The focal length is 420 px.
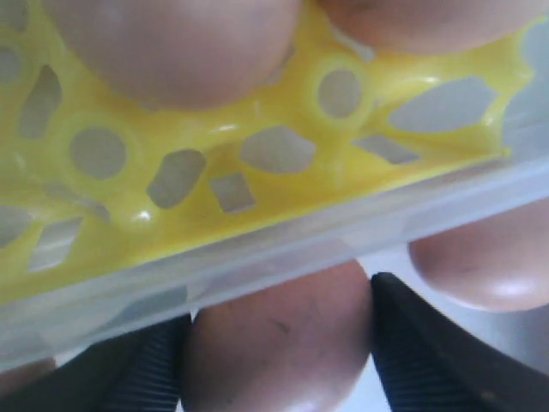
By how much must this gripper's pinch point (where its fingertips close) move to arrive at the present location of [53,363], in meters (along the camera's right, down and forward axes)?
(-0.065, 0.017, 0.004)

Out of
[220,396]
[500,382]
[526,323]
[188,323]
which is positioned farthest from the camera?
[526,323]

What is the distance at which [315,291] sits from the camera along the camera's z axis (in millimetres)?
98

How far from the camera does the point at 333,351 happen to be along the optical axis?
0.095 meters

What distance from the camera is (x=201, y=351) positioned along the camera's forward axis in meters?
0.098

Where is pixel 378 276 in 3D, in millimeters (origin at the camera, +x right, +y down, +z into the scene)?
(28, 23, 113)

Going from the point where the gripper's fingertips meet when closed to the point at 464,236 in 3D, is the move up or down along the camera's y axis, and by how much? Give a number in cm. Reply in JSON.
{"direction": "up", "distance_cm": 2.2}

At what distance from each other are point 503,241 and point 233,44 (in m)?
0.084

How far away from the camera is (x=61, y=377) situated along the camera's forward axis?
0.237 feet

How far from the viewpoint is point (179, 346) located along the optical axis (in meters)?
0.107

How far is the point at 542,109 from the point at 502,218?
0.066 m

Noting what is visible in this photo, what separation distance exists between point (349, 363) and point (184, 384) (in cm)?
3.9

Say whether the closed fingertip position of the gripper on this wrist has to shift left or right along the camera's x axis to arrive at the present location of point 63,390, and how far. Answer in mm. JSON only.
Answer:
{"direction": "left", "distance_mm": 35}

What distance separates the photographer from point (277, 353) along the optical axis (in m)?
0.093

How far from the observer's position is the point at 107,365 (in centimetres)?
7.6

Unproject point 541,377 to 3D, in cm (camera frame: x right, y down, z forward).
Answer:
(4.3, 3.0, 6.8)

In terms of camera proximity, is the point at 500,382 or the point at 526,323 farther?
the point at 526,323

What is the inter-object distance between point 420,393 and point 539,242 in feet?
0.169

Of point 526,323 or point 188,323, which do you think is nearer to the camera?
point 188,323

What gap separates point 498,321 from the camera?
16.0 cm

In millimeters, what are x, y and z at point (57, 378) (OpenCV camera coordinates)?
(-36, 32, 72)

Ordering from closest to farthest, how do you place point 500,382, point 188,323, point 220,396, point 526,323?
point 500,382, point 220,396, point 188,323, point 526,323

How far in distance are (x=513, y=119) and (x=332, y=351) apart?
4.24 inches

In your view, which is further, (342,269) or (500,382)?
(342,269)

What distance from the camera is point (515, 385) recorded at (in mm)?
66

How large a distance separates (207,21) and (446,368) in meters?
0.069

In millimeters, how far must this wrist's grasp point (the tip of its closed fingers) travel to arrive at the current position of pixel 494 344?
96
